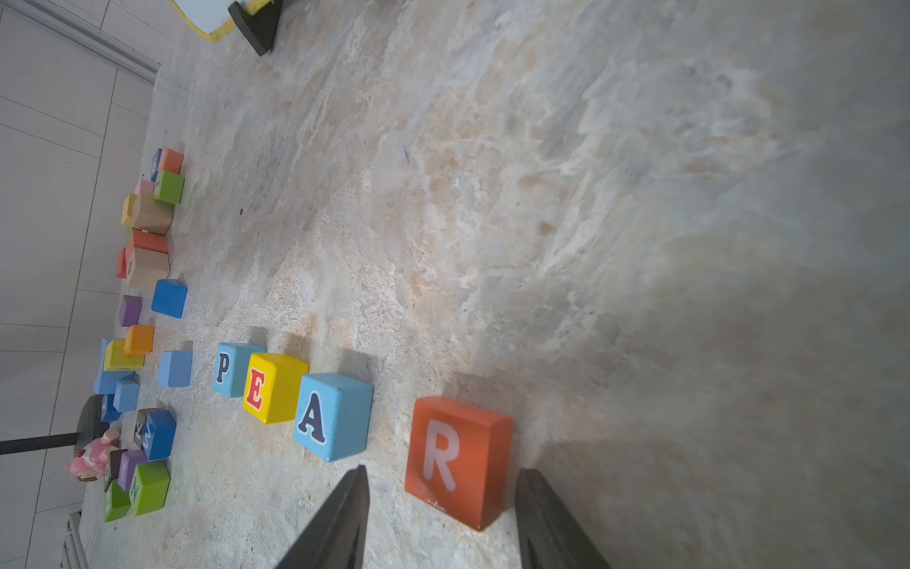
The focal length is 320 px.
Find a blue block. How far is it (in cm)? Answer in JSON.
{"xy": [336, 398], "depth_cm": 13.2}
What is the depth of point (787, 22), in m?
0.077
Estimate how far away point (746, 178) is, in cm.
7.8
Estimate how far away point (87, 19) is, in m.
0.510
